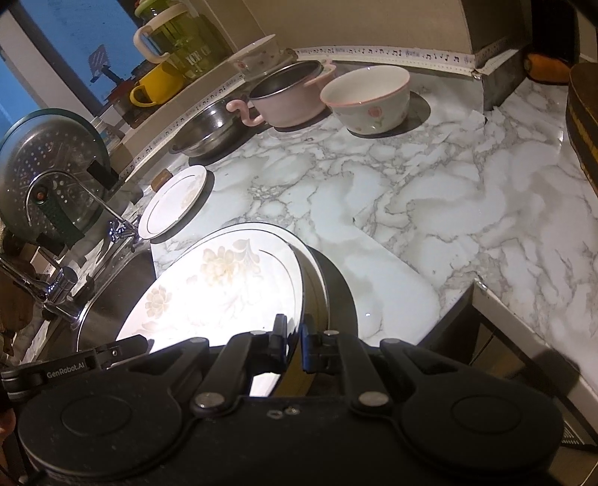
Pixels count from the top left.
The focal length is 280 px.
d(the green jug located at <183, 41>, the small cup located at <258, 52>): 19 centimeters
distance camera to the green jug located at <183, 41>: 43 centimeters
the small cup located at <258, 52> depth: 41 centimeters
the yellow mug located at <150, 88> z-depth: 46 centimeters
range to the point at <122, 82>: 44 centimeters
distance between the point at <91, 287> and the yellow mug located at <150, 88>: 45 centimeters
